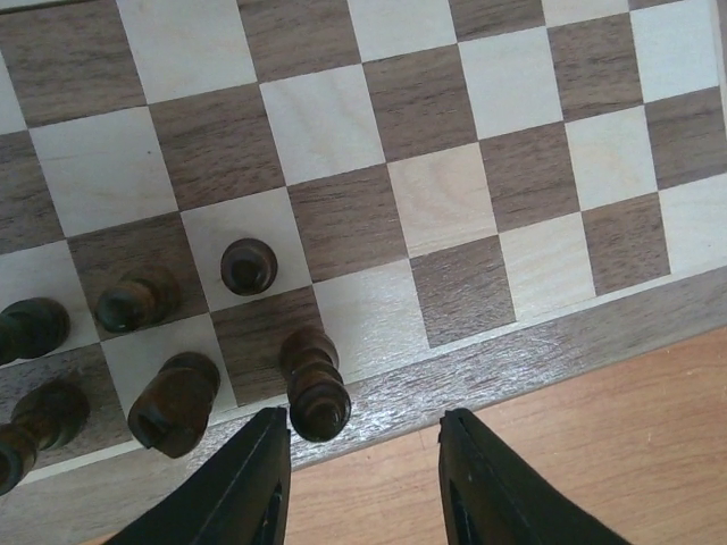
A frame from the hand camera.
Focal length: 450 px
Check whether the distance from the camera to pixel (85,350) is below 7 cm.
No.

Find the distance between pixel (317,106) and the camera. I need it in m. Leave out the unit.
0.128

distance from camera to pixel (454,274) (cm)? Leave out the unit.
14.0

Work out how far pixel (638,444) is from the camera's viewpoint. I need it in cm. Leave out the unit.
18.8

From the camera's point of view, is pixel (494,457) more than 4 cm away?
Yes.

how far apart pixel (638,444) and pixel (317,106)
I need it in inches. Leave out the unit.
7.4

